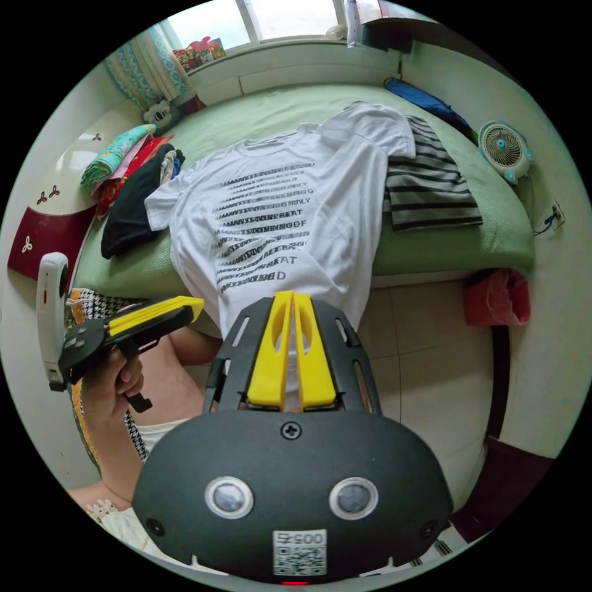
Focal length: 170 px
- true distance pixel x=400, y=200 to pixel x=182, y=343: 0.609 m
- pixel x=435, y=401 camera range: 0.575 m
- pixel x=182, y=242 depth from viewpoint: 0.371 m
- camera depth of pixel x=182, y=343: 0.407 m
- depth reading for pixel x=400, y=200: 0.259 m
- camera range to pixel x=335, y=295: 0.271 m
